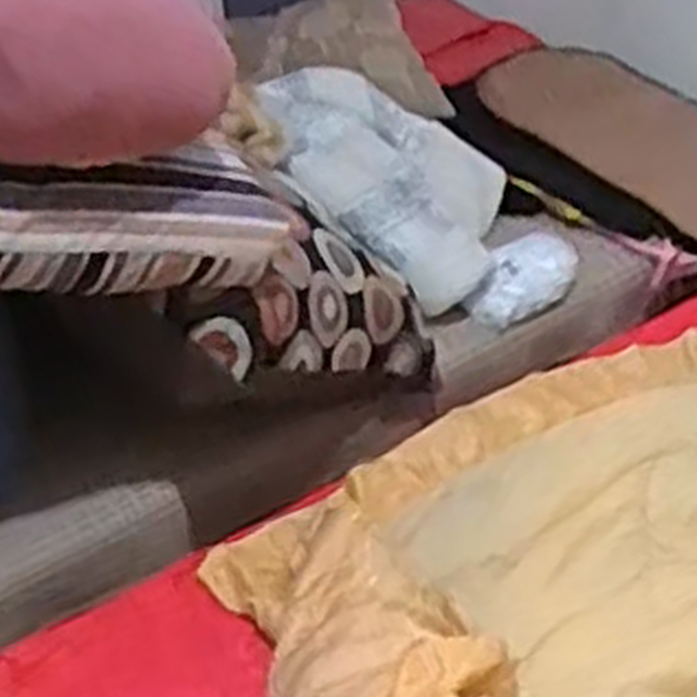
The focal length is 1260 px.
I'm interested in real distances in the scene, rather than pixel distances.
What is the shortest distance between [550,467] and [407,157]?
0.750 meters

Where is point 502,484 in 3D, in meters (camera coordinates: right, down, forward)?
(0.198, 0.176, 1.667)

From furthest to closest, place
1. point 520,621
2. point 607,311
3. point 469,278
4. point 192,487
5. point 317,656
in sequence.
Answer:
point 607,311 → point 469,278 → point 192,487 → point 520,621 → point 317,656

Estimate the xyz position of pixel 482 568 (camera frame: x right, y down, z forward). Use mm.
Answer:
(160, 265, 1550)

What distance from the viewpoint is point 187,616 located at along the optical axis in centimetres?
143.5

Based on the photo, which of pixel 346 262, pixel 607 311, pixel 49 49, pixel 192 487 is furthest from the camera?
pixel 607 311

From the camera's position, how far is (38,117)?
1197 mm

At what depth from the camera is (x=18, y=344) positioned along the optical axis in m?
1.453

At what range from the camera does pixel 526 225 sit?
2283 millimetres

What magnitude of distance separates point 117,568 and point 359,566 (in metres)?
0.397

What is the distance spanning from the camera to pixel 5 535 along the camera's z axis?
5.235ft

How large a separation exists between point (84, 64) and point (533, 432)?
85.2 centimetres

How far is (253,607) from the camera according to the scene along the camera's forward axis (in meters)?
1.436

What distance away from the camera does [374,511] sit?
1538 mm

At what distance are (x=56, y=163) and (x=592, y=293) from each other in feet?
4.133

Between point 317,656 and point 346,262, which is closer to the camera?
point 317,656

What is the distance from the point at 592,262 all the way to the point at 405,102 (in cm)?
47.5

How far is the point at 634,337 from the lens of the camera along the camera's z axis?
2030mm

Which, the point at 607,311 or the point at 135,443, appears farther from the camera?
the point at 607,311

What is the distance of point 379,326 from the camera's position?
176.8 cm

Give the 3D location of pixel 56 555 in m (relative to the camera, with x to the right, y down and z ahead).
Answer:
(-0.380, 0.269, 1.615)

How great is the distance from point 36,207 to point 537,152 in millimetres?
1408

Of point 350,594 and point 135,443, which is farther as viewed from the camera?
point 135,443
